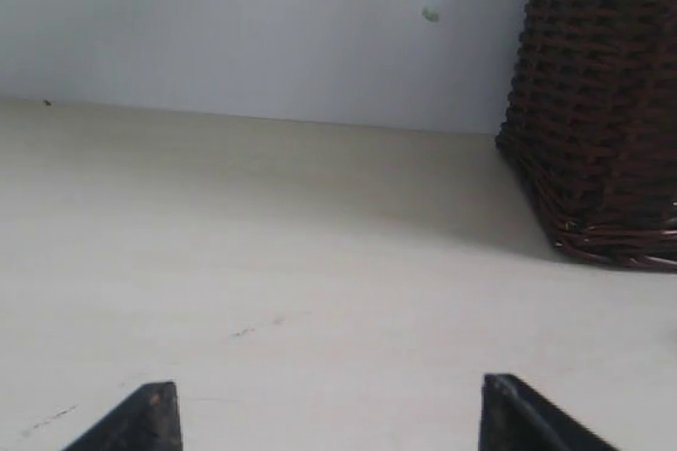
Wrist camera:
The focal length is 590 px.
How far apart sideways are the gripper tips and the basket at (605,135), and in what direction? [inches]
Right 8.3 inches.
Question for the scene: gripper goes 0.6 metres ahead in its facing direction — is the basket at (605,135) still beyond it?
No.
